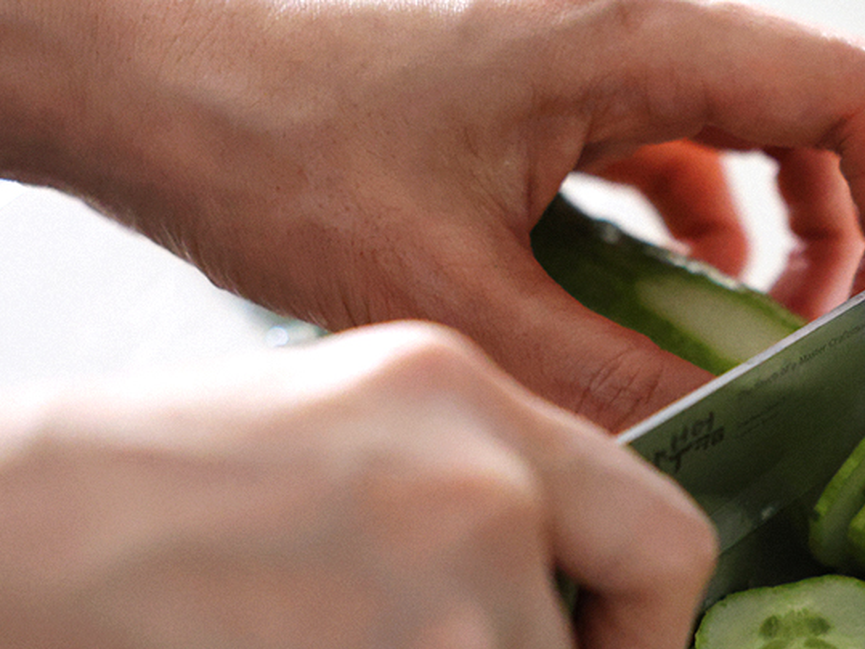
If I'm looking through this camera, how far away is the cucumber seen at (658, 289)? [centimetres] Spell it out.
thirty-eight centimetres

